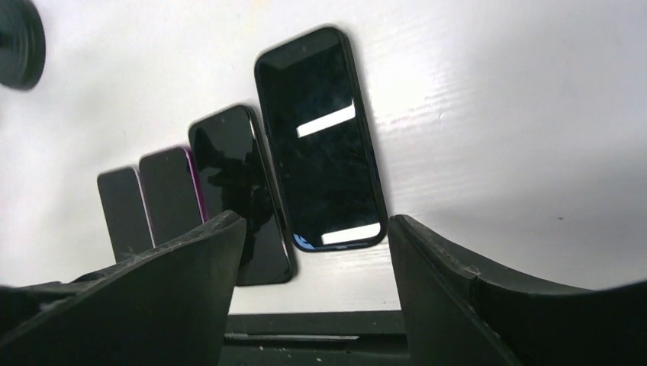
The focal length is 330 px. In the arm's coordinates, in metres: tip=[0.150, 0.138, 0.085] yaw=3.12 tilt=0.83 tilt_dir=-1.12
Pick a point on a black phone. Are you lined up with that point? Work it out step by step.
Black phone: pixel (333, 206)
Going straight down, the gripper lands at: (369, 193)
Gap right in the picture ≈ -0.027 m
Gap up in the picture ≈ -0.012 m
Picture right, in the arm's axes = (cos(yaw), sin(yaw)) = (cos(3.12), sin(3.12)) = (-1.000, 0.022)
Picture up, in the arm's axes = (-sin(yaw), cos(yaw)) = (-0.022, -1.000)
Move = gap right × picture right + gap up × picture up = -0.027 × (-1.000, 0.022) + (-0.012) × (-0.022, -1.000) = (0.027, 0.011) m
Target = tip + move = (0.150, 0.138) + (0.027, 0.011) = (0.177, 0.149) m
Length of the move = √(0.027² + 0.011²) = 0.029 m
Lined up (within 0.02 m)? 0.029 ≥ 0.02, so no
